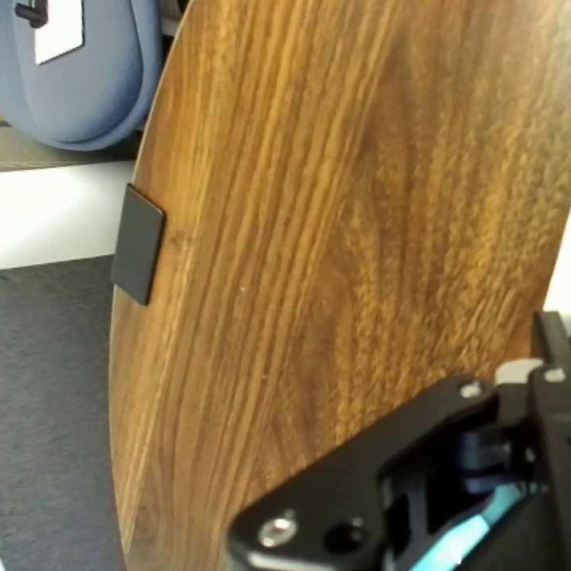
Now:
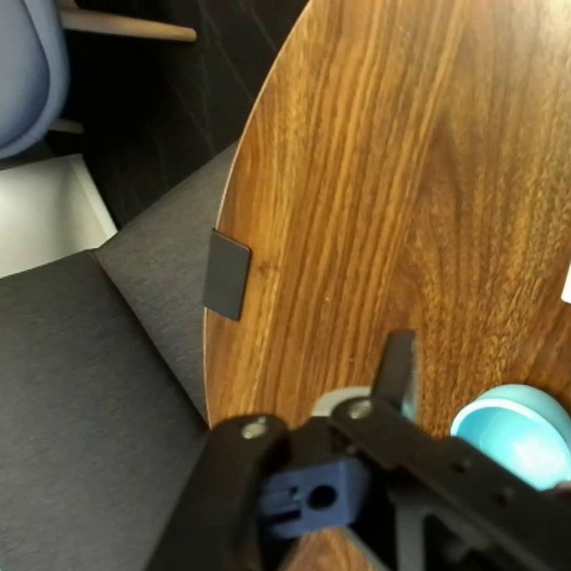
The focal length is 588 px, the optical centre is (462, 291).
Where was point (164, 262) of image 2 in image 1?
hidden
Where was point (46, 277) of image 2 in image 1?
[104, 267]
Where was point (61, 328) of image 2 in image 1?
[104, 318]
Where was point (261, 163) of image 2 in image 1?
[183, 98]
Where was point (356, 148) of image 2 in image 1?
[290, 81]
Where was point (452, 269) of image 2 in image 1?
[396, 264]
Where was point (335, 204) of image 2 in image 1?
[261, 159]
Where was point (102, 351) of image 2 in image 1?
hidden
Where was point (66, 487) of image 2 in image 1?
[72, 481]
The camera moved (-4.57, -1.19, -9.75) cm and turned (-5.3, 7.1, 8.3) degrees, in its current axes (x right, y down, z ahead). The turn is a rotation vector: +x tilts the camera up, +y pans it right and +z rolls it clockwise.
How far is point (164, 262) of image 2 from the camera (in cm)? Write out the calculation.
In image 1: hidden, so can't triangulate
Estimated depth ≈ 125.2 cm
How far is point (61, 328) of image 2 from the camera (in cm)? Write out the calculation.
In image 1: (104, 318)
Lens distortion: small
Corrected for the turn = (104, 318) rotated by (5.3, -7.1, -8.3) degrees = (2, 325)
Parallax in x = 2 - 61 = -59 px
Pixels from centre = 2 - 462 = -460 px
Depth = (focal length · move right - pixels from centre · move ahead) / parallax = (588 · (-4.57) - (-460) · (-9.75)) / (-59) = (-2687.16 - 4485) / (-59) = -7172.16 / (-59) = 121.6 cm
